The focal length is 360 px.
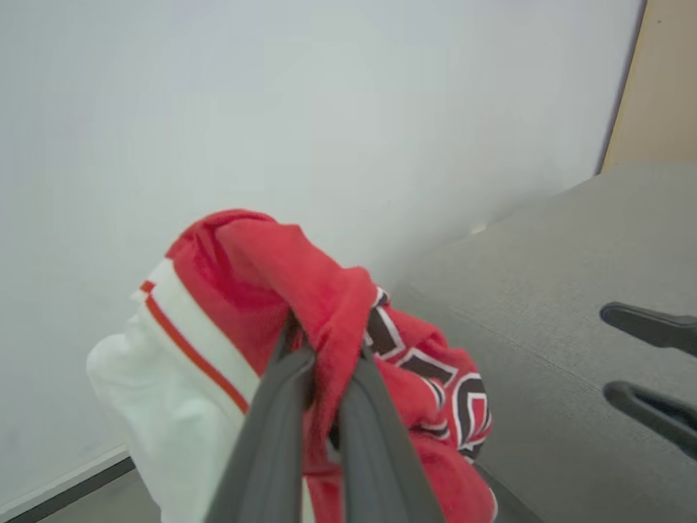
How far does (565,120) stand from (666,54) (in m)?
0.306

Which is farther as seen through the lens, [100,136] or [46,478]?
[46,478]

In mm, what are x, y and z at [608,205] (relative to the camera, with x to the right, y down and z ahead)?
(533, -115, 775)

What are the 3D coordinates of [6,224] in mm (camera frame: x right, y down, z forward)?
(-442, -49, 406)

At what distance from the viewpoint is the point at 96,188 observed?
458mm

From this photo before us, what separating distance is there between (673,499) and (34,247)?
802 mm

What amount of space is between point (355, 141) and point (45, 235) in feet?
1.758

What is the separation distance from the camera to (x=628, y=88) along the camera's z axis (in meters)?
1.178

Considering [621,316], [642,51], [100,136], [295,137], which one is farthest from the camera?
[642,51]

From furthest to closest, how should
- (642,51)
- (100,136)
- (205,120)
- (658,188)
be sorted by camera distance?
(642,51) > (658,188) > (205,120) > (100,136)

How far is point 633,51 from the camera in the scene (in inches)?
46.01

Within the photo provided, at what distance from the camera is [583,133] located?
1.241m

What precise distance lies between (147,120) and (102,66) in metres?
0.080

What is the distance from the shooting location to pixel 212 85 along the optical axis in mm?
508

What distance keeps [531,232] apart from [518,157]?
1.484ft

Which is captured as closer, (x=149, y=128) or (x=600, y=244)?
(x=149, y=128)

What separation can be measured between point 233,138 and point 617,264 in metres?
0.627

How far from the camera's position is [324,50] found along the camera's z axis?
59.5cm

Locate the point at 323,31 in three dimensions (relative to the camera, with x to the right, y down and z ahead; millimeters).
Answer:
(-41, -372, 582)

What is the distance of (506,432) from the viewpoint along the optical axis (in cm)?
49.9

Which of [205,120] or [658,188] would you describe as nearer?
[205,120]

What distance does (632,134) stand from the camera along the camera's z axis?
1204 millimetres

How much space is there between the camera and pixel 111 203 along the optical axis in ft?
1.559
